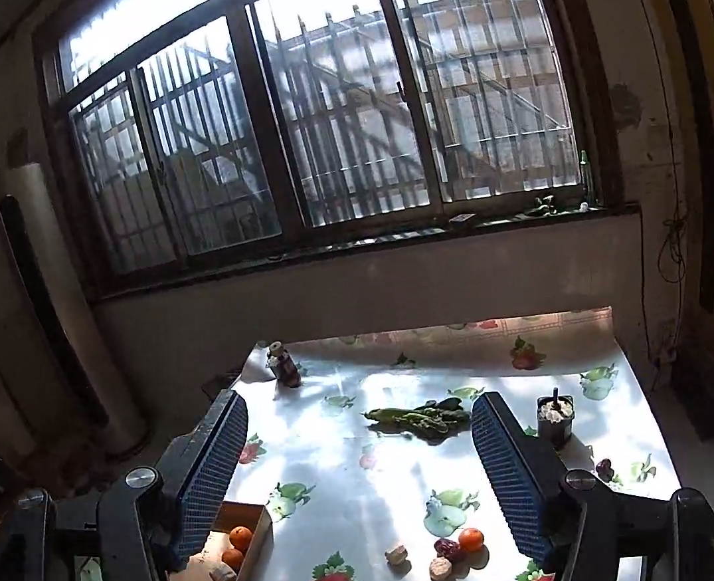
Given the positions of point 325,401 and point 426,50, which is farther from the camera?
point 426,50

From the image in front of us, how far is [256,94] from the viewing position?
1528mm

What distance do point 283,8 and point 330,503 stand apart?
1715 mm

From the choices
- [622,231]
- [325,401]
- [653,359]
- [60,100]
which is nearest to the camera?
[325,401]

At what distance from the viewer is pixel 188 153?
5.653ft

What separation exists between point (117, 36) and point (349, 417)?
7.034 feet

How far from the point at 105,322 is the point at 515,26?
2.495 metres

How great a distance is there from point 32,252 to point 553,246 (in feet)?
7.635

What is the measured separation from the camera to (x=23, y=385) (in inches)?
61.55

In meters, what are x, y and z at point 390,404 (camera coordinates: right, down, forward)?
(0.066, 0.224, 0.779)

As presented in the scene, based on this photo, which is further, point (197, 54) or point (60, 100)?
point (60, 100)

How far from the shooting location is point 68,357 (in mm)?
1722

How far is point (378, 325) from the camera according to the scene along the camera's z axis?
1612 mm

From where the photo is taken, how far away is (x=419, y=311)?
5.073 ft

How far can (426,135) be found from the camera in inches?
56.38

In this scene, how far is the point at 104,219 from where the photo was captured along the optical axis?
6.661ft

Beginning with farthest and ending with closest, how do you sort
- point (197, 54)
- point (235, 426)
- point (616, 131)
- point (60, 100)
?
1. point (60, 100)
2. point (197, 54)
3. point (616, 131)
4. point (235, 426)

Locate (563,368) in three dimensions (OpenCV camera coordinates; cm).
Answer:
(40.6, 15.4, 71.9)

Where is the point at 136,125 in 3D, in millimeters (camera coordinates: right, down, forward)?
(-1086, -808, 1680)

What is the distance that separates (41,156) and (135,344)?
1.235m

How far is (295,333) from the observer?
1731 millimetres

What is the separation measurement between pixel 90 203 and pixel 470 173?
204.7 cm

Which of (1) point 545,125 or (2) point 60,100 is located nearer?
(1) point 545,125
